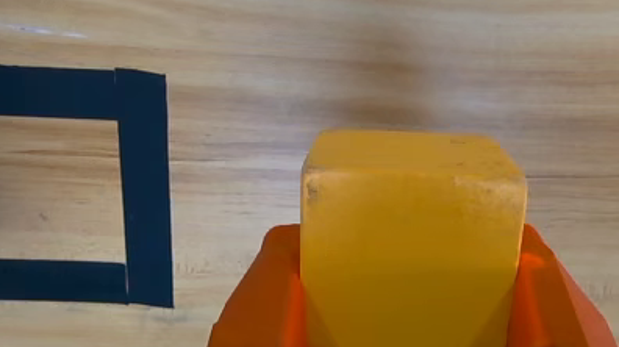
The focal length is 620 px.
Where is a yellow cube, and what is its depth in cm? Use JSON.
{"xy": [411, 214], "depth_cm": 11.8}
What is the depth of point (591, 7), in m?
0.235
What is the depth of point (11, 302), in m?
0.270
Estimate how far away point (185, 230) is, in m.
0.261
